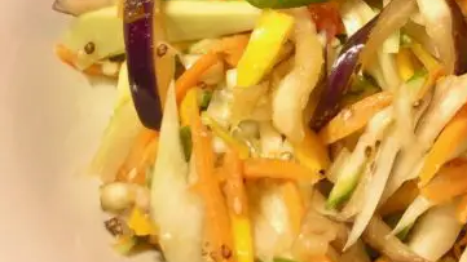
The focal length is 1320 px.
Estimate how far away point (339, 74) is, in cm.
37.0
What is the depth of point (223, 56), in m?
0.392
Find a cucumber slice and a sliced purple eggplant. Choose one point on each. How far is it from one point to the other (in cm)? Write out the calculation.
Cucumber slice: at (173, 17), depth: about 39.7 cm
Sliced purple eggplant: at (145, 52), depth: about 38.7 cm
Difference across the image: about 1.2 cm
Depth difference = 39.7 - 38.7 = 1.0 cm
Straight-line distance = sqrt(difference across the image^2 + depth difference^2) = sqrt(1.2^2 + 1.0^2) = 1.6 cm
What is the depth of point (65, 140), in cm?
40.1
